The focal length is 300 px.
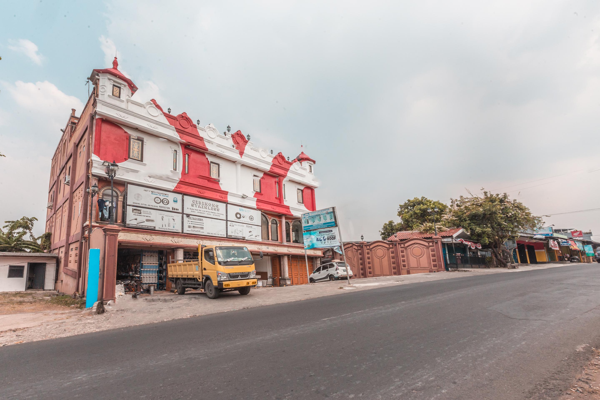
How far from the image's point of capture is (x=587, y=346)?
4.79 m

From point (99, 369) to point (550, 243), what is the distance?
174 feet

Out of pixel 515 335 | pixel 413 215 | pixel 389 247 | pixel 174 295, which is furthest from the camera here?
pixel 413 215

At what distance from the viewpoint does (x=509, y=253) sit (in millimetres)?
33406

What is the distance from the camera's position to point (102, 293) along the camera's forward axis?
1109cm

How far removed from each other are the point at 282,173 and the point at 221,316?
762 inches

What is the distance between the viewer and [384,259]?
29.3 m

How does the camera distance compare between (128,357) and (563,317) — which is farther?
(563,317)

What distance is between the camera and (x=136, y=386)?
3641 millimetres

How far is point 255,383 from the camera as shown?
140 inches

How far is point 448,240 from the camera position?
27.5 meters

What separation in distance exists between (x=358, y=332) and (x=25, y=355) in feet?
20.2

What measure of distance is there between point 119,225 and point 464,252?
3147 cm

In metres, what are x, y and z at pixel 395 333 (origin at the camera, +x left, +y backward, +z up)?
(-1.76, -5.60, -2.46)

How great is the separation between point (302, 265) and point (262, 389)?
80.9ft

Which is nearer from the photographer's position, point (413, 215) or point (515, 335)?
point (515, 335)

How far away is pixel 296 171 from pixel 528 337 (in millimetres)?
24967

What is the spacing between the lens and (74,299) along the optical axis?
49.1 feet

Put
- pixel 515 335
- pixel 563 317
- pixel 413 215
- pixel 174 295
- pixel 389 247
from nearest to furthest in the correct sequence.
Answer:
pixel 515 335 → pixel 563 317 → pixel 174 295 → pixel 389 247 → pixel 413 215

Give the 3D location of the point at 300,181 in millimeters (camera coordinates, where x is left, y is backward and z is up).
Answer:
(-71, -29375, 1806)

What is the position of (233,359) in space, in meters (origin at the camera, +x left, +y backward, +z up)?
(0.98, -4.45, -2.34)

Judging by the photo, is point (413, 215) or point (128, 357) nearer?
point (128, 357)

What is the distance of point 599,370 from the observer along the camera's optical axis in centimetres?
388
